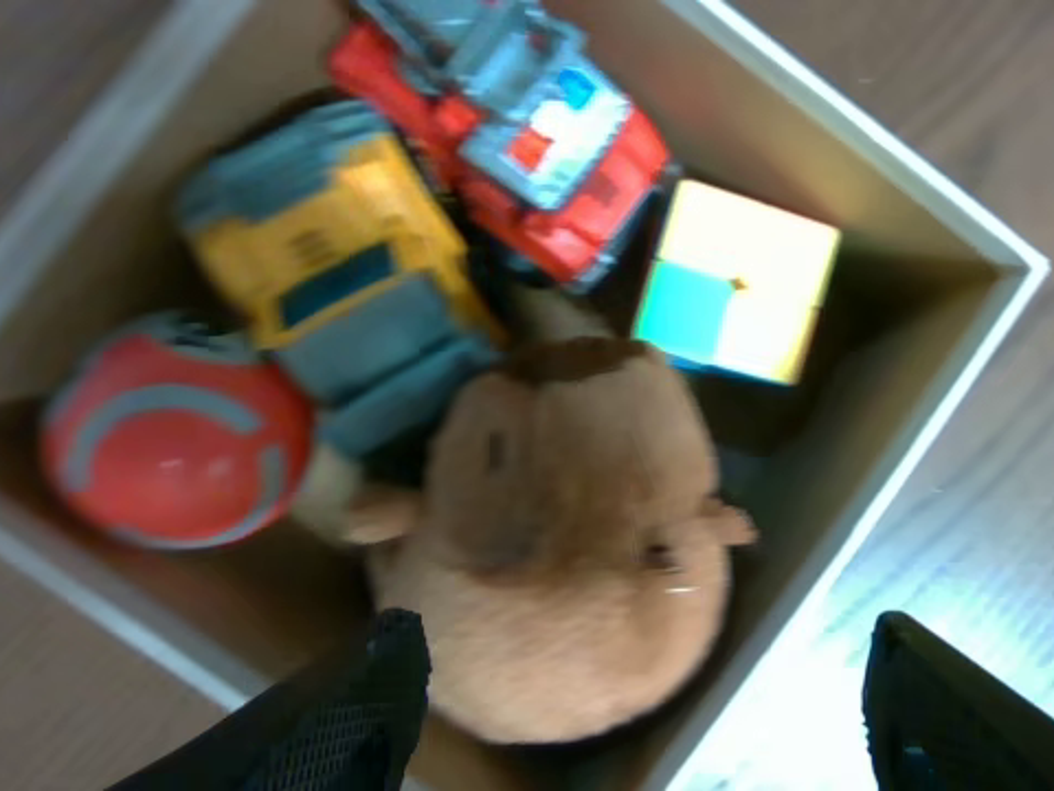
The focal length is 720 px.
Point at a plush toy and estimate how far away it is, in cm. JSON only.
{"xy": [554, 563], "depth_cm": 15.9}
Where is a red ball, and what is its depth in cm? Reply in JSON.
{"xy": [178, 420], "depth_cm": 16.2}
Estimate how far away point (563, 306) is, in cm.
24.2
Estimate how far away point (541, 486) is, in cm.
16.2
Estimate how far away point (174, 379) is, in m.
0.16
